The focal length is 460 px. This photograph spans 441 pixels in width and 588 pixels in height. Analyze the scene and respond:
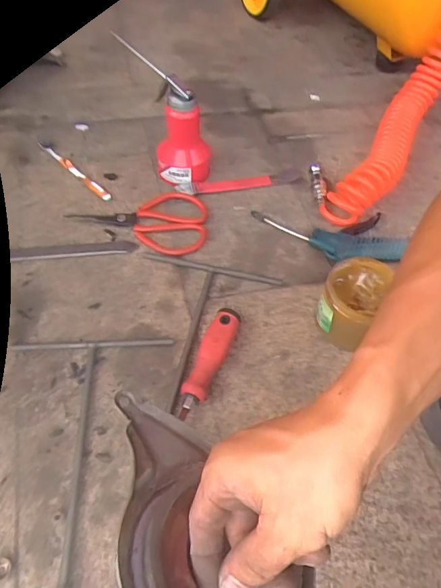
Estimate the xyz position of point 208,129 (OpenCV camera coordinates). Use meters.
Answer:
(-0.019, -0.264, 0.738)

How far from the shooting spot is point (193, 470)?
1.010 feet

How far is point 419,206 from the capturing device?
68.8cm

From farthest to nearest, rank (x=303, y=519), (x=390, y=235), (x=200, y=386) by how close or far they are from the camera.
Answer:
(x=390, y=235) > (x=200, y=386) > (x=303, y=519)

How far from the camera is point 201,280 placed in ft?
1.89

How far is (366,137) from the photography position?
30.15 inches

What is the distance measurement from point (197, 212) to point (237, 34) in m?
0.46

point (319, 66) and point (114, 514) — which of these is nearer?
point (114, 514)

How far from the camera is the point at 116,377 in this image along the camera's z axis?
1.637 ft

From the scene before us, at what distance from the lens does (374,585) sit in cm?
40.2

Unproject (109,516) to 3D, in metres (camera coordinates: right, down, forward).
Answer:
(-0.101, 0.202, 0.417)

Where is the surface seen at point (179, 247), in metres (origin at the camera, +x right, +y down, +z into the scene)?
(-0.054, -0.061, 0.608)

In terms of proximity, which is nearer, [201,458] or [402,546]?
[201,458]

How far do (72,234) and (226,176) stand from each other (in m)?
0.24

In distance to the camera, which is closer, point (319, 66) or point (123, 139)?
point (123, 139)

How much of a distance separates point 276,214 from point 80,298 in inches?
11.59

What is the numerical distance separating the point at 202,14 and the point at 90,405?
2.706 feet

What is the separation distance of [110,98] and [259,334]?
19.59 inches

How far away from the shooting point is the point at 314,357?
528 mm

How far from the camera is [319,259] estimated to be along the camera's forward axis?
1.987 feet

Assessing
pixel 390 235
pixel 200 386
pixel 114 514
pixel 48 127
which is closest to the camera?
pixel 114 514

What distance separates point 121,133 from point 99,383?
0.43 metres

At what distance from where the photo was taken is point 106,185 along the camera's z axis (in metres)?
0.66
